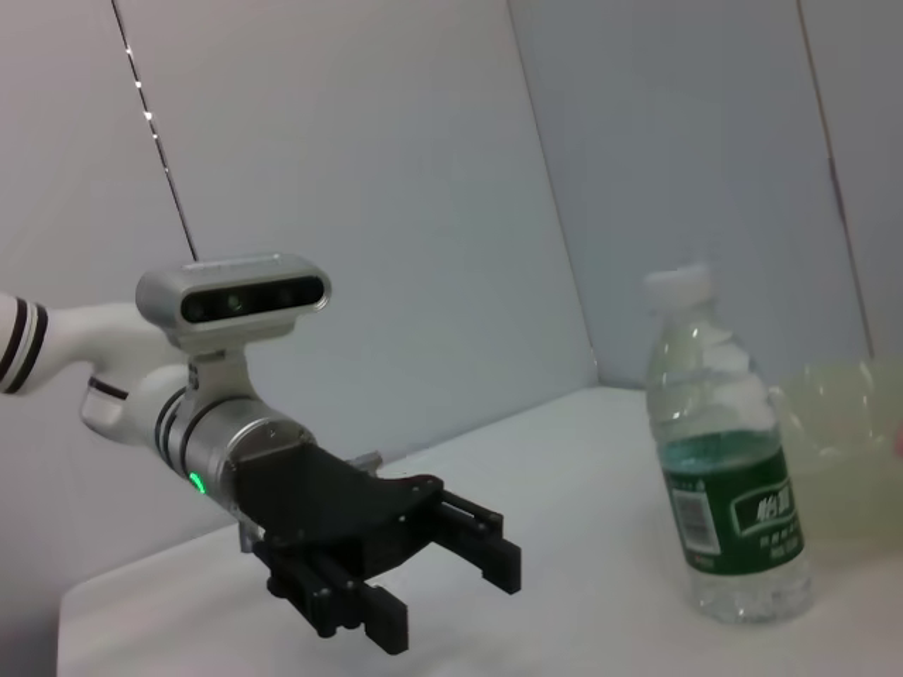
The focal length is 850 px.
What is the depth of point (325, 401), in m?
0.89
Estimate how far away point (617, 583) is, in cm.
50.5
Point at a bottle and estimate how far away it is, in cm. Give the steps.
Location: (727, 487)
Edges: (681, 268), (758, 621)
Size in pixels = sqrt((758 - 681)^2 + (621 - 268)^2) = 361 px
True size: about 17.9 cm
Distance = focal length * true size / size in pixels = 850 * 17.9 / 361 = 42.1 cm
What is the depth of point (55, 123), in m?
0.78
